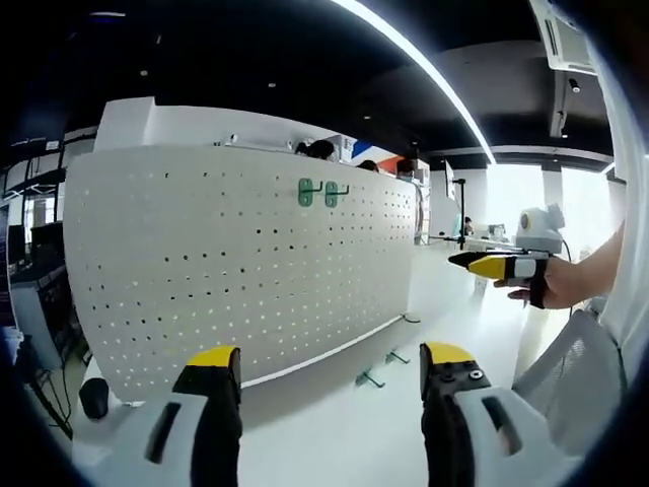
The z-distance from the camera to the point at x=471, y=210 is 4533 mm.
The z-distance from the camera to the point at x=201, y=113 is 2002 mm.
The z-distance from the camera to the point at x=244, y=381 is 291 mm.
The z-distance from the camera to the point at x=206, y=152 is 220 mm.
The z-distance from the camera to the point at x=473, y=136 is 3322 mm.
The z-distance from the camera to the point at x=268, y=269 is 300 mm.
